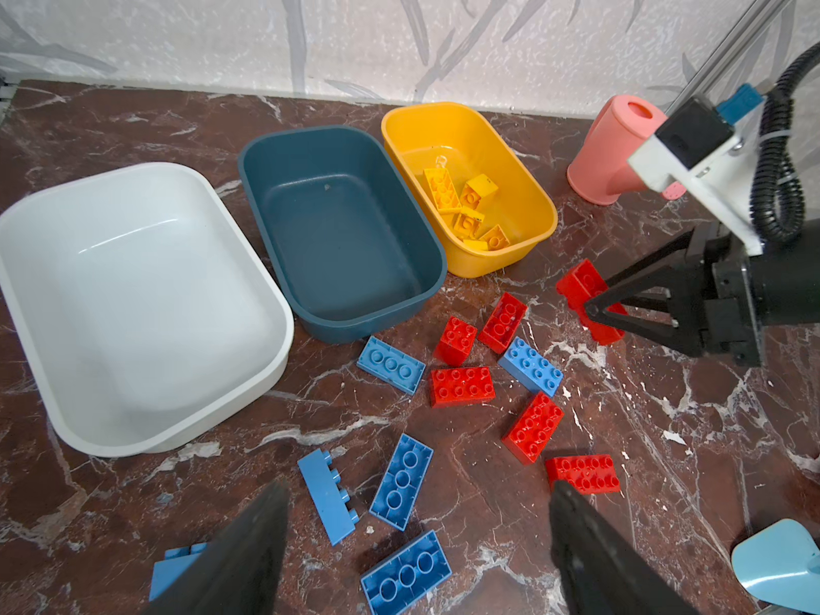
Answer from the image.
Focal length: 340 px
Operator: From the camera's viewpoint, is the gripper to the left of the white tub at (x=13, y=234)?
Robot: no
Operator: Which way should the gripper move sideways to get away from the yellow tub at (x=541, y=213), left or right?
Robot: left
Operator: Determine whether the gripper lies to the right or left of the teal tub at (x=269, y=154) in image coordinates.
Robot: right
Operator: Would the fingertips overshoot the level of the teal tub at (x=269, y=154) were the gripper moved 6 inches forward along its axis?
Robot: no
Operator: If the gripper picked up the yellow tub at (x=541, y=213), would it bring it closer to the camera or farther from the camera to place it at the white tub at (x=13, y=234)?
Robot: closer
